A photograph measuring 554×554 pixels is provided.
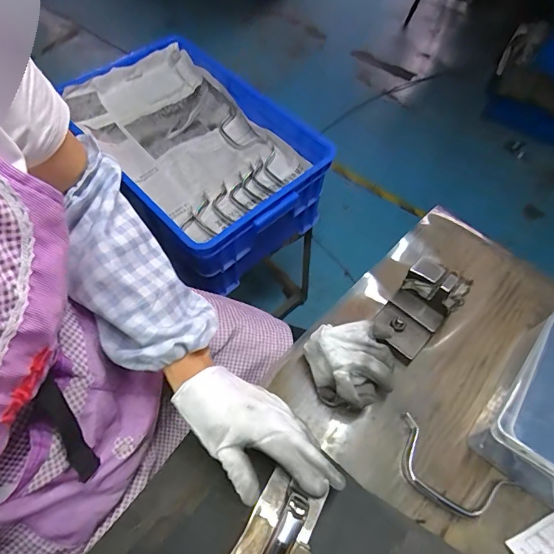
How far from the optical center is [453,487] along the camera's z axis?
41.5 centimetres

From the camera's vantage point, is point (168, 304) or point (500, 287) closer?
point (168, 304)

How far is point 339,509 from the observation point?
392 millimetres

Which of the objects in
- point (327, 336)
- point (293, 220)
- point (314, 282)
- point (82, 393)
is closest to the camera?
point (82, 393)

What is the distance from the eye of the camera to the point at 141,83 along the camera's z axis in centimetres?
94.6

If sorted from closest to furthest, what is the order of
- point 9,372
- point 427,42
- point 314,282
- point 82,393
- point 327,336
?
point 9,372, point 82,393, point 327,336, point 314,282, point 427,42

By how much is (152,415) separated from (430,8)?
8.788ft

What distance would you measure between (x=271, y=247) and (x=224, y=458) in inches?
21.95

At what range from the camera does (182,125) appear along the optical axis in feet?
3.042

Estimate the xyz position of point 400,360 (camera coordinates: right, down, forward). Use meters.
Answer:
(0.141, 0.096, 0.474)

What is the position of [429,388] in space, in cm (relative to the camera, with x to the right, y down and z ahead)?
(17.2, 12.5, 46.7)

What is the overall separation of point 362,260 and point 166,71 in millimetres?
898

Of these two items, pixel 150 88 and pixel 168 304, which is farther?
pixel 150 88

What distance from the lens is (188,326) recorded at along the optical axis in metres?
0.399

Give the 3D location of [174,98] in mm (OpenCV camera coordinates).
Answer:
(-238, -417, 968)

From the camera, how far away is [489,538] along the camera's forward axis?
0.397 m

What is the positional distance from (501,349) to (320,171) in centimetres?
45.5

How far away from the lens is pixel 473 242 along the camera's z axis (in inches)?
22.74

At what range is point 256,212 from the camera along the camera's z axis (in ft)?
2.422

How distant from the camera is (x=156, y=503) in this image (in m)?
0.395

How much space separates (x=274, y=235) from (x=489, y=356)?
1.532 ft

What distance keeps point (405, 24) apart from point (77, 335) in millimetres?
2467

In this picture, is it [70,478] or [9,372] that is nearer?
[9,372]
